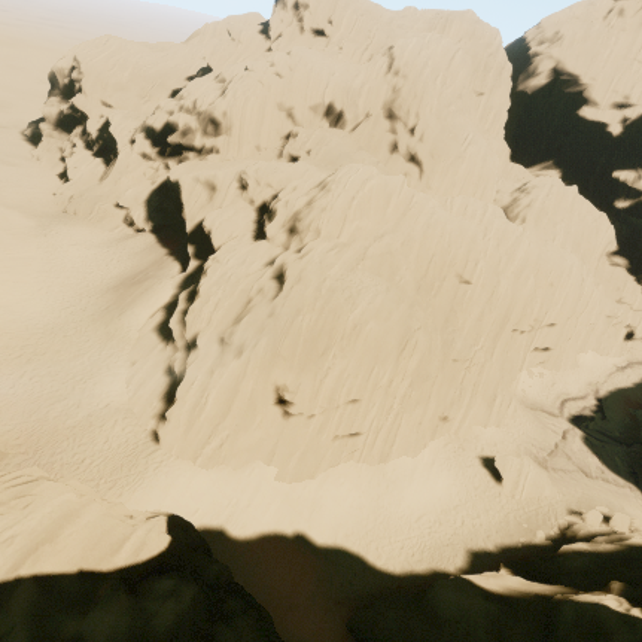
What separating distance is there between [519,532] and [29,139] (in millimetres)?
86505

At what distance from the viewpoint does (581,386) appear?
156 ft

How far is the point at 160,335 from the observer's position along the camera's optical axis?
33619mm

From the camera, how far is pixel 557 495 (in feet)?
111

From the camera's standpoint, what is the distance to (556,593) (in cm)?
2219

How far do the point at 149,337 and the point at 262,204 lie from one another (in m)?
15.0

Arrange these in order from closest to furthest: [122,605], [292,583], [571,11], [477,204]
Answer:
[122,605], [292,583], [477,204], [571,11]

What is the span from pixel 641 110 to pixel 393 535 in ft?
184

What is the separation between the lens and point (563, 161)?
61.2m

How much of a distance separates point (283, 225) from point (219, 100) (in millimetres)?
19944

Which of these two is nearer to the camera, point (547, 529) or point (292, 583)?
point (292, 583)

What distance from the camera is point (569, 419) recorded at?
1654 inches

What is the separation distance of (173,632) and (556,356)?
4545 centimetres

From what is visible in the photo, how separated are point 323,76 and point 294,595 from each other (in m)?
44.8

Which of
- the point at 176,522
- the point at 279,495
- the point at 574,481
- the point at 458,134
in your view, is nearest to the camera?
the point at 176,522

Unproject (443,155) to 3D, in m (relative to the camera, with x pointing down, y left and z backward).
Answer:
(-16.12, -12.00, -48.10)

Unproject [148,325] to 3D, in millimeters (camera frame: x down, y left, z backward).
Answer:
(422, 12736, -35029)

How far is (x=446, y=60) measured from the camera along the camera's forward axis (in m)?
54.8

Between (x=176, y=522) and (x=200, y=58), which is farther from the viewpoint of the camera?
(x=200, y=58)

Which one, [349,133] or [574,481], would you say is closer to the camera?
[574,481]

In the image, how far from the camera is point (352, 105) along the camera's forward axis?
4965cm

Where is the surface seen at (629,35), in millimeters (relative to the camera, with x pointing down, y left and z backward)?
(-32854, -35626, -57512)

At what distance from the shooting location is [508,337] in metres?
44.3
